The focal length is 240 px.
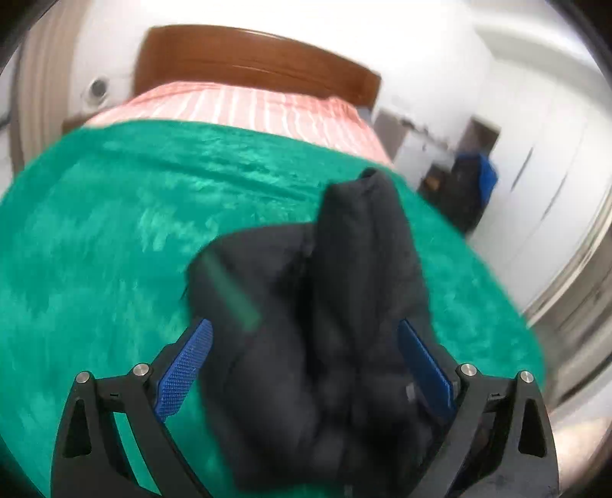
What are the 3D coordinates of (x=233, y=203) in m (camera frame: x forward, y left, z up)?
(0.448, 0.138, 0.100)

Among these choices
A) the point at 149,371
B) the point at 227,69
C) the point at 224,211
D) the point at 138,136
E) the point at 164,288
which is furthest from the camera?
the point at 227,69

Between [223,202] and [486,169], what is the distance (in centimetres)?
196.0

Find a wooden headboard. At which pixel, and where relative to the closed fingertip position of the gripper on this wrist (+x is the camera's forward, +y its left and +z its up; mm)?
(249, 61), offset (1119, 387, 1426)

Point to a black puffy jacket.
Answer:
(325, 326)

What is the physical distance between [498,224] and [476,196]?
528 millimetres

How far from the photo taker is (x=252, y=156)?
0.681m

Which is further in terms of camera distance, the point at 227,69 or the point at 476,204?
the point at 476,204

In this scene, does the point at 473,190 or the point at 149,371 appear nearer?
the point at 149,371

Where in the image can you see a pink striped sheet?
[237,107]

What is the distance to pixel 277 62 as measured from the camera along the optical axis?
51.27 inches

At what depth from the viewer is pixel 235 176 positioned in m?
0.540

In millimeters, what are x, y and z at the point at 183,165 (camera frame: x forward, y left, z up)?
(506, 298, 222)

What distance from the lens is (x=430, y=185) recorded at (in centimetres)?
183.7

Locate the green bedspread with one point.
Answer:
(96, 249)

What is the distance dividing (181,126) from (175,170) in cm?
40.1

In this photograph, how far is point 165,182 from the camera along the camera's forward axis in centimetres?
42.6

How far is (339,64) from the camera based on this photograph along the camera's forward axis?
1.399 meters

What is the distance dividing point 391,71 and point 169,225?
87.71 inches

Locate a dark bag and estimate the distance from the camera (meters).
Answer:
[471,184], 1.463 meters

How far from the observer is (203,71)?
1202 mm

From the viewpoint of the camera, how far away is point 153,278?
25.3 cm
